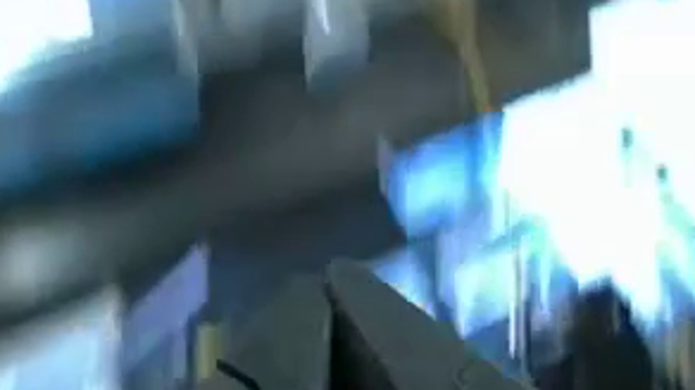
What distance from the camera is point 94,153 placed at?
2.448 m

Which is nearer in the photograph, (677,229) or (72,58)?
(72,58)

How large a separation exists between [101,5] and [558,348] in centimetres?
185.3

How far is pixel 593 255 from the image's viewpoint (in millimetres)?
2729

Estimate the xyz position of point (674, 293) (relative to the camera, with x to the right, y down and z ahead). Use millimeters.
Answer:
(1059, 321, 2710)

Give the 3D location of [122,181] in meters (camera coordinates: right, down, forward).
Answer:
(-0.758, -0.044, 2.527)

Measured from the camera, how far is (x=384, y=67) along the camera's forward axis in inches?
106.67

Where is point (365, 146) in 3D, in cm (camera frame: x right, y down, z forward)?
(5.0, -16.9, 267.8)

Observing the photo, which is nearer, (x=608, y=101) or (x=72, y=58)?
(x=72, y=58)

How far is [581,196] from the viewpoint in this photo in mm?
2736

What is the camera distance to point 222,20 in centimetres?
243.4

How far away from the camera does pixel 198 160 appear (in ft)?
8.477

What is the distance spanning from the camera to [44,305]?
2.429 meters

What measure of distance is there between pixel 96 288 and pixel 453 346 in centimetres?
255.3

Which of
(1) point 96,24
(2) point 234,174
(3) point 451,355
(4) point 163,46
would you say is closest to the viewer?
(3) point 451,355

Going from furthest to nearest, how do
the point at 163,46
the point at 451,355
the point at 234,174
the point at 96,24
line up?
1. the point at 234,174
2. the point at 163,46
3. the point at 96,24
4. the point at 451,355

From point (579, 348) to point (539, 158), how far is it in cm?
65.0

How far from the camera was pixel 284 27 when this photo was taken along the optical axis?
2567mm

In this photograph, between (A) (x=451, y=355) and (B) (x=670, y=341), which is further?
(B) (x=670, y=341)

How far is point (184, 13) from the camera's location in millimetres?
2340

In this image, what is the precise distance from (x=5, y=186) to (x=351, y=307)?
259.1cm

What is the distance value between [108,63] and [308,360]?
2.456 meters

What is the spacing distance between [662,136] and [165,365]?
5.881 feet
